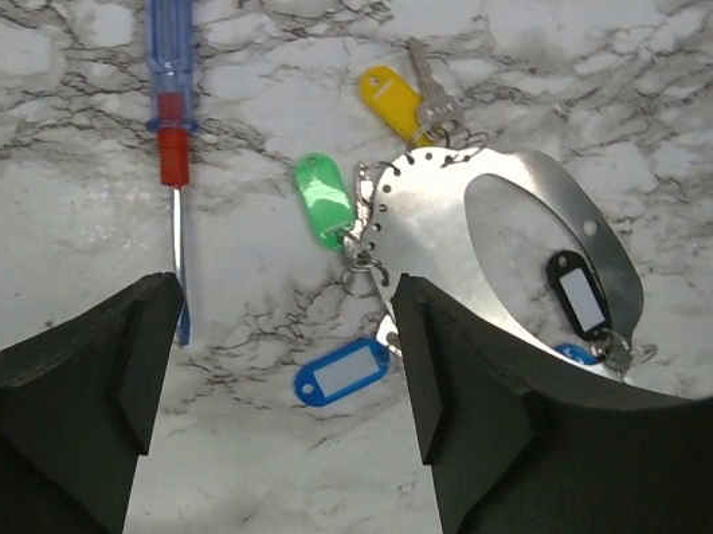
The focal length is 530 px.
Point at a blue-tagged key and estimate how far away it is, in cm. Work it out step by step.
Pixel: (353, 365)
Edges: (297, 394), (387, 350)
Size in the image = √((387 - 297)² + (394 - 350)²) = 100 px
Real size ≈ 4.9 cm
Depth = focal length × real size / size in the image = 530 × 4.9 / 100 = 26.0 cm
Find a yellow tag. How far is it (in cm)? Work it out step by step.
Pixel: (387, 93)
Edges: (365, 72), (418, 125)
Size in the image = √((418 - 365)² + (125 - 72)²) = 75 px
Real size ≈ 3.7 cm
Depth = focal length × real size / size in the image = 530 × 3.7 / 75 = 26.1 cm
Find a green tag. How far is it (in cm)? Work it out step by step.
Pixel: (321, 187)
Edges: (309, 154), (343, 246)
Size in the image = √((343 - 309)² + (246 - 154)²) = 98 px
Real size ≈ 4.8 cm
Depth = focal length × real size / size in the image = 530 × 4.8 / 98 = 26.0 cm
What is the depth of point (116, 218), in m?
0.251
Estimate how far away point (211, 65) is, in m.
0.255
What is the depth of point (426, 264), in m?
0.263
